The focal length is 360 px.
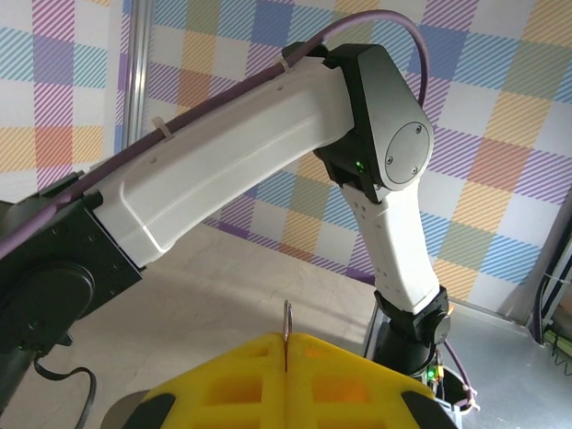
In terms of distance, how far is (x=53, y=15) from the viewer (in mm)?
703

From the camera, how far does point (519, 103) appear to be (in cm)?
66.3

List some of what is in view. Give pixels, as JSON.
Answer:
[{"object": "keyring", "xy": [286, 319]}]

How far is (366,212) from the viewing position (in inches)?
13.50

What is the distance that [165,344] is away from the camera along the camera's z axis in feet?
1.544

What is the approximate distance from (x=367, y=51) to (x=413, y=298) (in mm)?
287

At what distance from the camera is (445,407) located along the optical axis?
1.549 ft

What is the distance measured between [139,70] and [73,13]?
0.191 m

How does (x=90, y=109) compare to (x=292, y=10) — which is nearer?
(x=292, y=10)

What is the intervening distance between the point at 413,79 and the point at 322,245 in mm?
408

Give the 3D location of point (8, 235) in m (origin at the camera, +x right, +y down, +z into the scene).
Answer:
(-0.144, 0.011, 0.185)

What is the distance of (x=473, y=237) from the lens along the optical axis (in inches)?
29.30

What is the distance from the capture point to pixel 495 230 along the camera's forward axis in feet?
2.385

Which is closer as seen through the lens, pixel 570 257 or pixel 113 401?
pixel 113 401

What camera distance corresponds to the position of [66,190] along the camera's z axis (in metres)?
0.211

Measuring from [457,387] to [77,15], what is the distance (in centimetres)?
98.1

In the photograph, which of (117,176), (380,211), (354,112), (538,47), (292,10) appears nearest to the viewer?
(117,176)

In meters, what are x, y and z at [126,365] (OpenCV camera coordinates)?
(-0.190, 0.180, 0.426)
